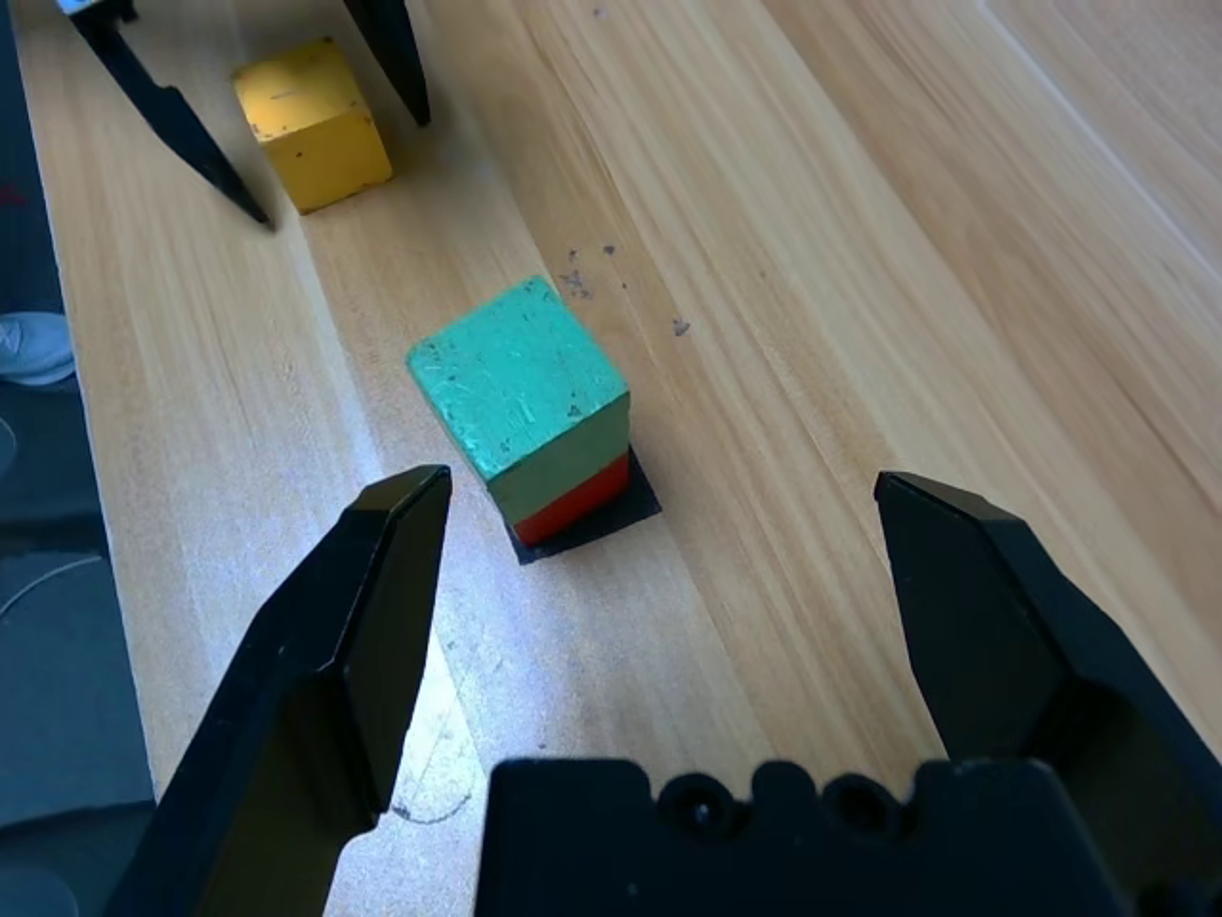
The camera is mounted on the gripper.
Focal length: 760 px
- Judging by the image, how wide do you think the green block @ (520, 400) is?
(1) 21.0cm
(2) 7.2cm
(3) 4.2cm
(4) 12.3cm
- (3) 4.2cm
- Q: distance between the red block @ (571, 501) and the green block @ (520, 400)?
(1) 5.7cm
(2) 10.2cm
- (1) 5.7cm
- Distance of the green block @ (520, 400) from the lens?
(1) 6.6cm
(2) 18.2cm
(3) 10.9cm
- (2) 18.2cm
